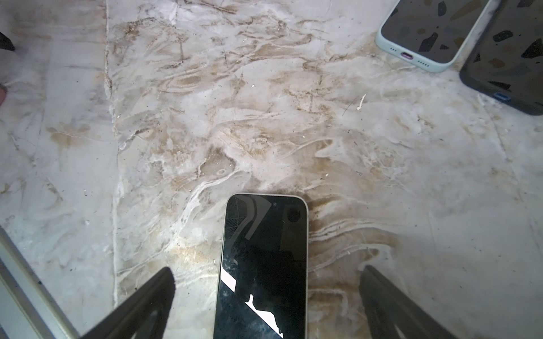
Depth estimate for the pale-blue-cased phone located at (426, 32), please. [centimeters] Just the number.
18

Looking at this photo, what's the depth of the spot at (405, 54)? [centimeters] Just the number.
18

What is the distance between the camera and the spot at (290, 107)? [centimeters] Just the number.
19

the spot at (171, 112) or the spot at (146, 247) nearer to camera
spot at (146, 247)

